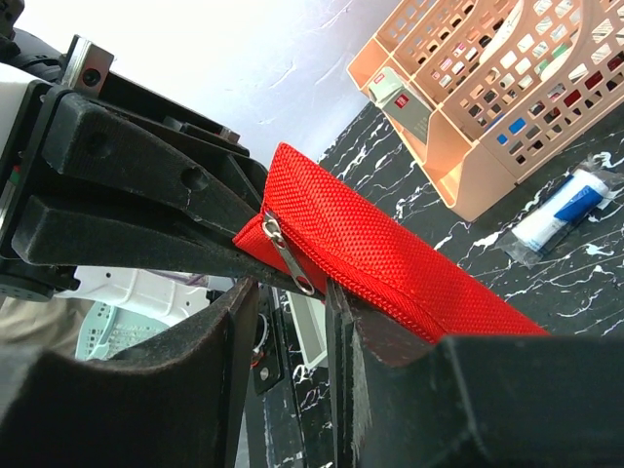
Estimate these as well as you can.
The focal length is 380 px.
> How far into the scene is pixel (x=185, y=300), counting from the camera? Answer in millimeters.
Approx. 543 millimeters
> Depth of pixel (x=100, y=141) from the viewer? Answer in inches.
Approx. 4.6 inches
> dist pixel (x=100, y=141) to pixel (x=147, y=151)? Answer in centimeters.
Approx. 1.4 centimeters
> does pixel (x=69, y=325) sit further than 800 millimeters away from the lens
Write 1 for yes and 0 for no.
1
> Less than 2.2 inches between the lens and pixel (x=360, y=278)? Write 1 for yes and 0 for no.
0
